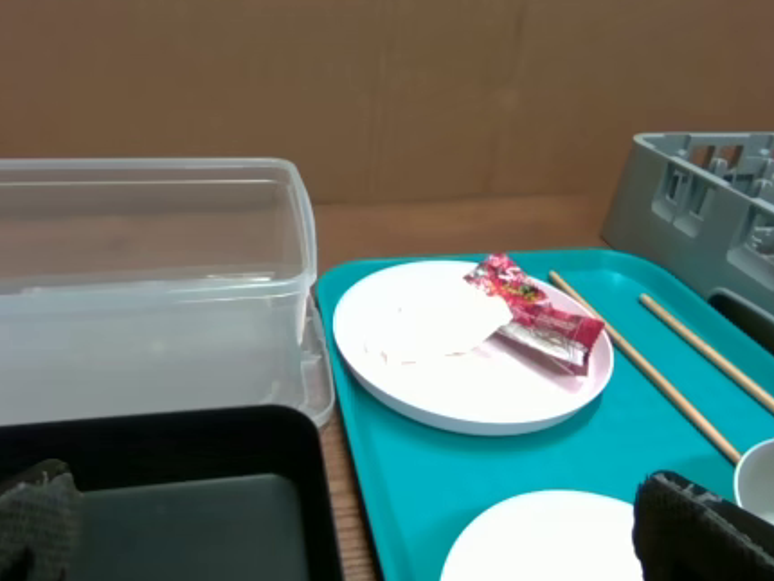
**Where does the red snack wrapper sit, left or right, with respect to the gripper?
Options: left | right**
right

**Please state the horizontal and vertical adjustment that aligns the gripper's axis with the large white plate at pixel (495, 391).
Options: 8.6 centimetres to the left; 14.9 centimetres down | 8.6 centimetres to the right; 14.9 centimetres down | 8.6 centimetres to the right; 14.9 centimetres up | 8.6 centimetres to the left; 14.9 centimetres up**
8.6 centimetres to the right; 14.9 centimetres down

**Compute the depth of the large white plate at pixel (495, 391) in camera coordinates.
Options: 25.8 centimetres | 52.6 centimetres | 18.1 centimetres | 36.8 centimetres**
36.8 centimetres

